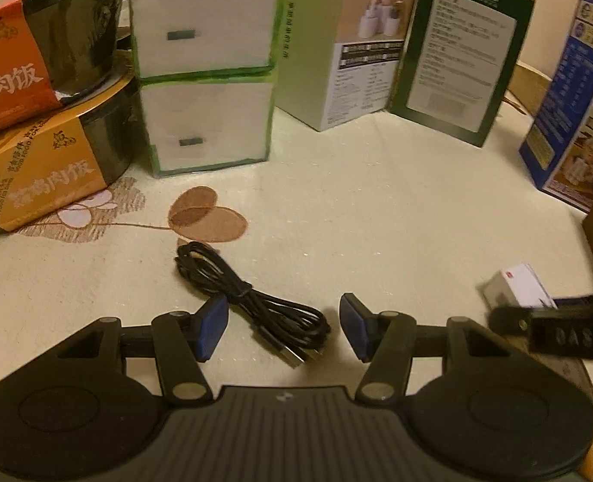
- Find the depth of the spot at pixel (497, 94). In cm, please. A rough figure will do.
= 29
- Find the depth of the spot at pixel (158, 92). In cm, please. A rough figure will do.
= 19
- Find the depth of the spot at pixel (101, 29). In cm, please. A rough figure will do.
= 14
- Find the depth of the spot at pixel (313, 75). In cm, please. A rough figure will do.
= 27
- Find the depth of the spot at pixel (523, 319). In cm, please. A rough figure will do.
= 14
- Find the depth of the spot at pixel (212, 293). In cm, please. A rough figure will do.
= 18
